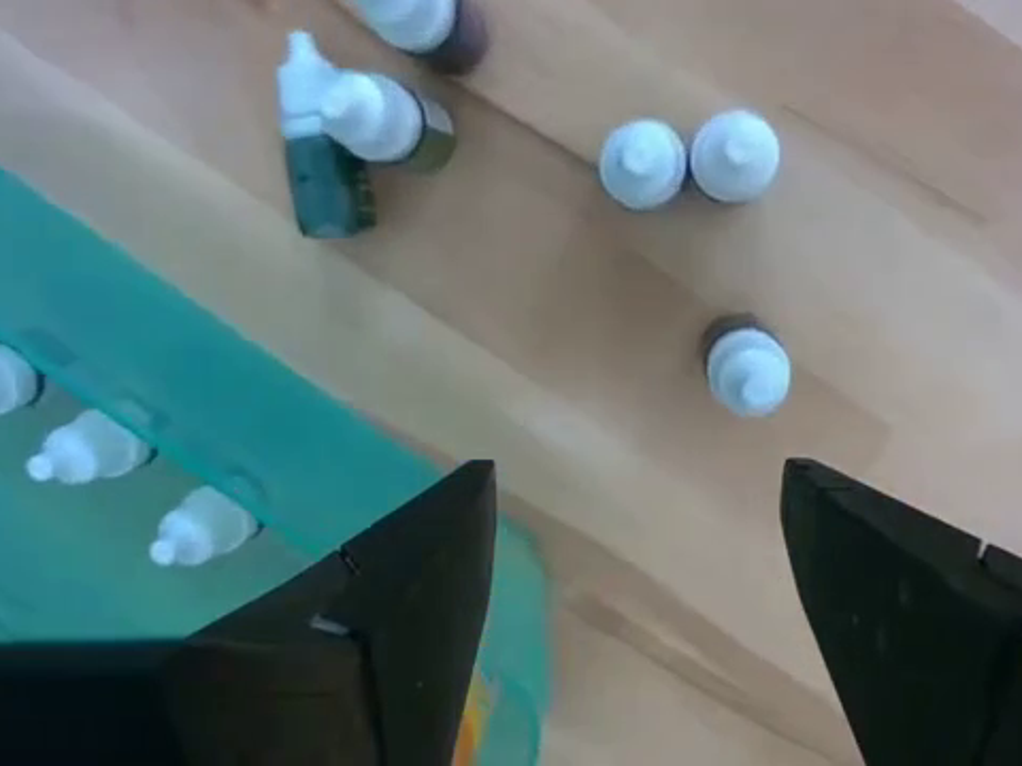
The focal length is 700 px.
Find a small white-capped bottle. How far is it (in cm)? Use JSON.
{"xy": [735, 145], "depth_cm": 12.9}
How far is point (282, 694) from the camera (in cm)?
4.2
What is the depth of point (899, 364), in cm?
17.5
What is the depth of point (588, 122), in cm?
17.2
